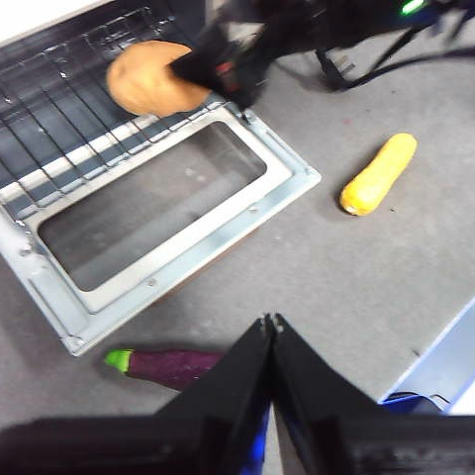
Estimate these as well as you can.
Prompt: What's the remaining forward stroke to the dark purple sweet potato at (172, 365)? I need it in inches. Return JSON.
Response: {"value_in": 8.5}

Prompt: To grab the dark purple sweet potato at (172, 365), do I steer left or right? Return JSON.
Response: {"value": "left"}

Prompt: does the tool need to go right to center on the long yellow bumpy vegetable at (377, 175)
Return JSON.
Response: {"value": true}

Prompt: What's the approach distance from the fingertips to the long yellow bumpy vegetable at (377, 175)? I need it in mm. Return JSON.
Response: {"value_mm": 386}

